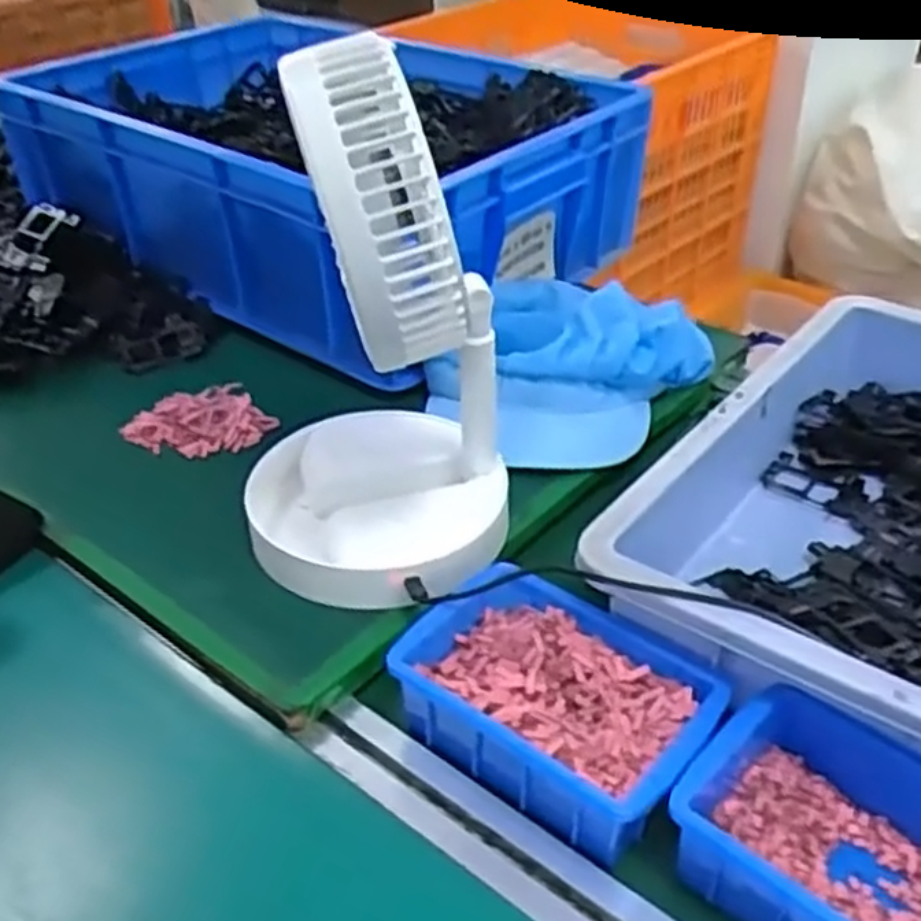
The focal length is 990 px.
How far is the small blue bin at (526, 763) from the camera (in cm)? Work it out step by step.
Endpoints: (427, 612), (676, 784)
Physical size ≈ 15.3 cm
Size in pixels = √((676 - 427)² + (784 - 612)²) = 303 px
Distance = focal length · physical size / size in pixels = 990 · 15.3 / 303 = 50.0 cm
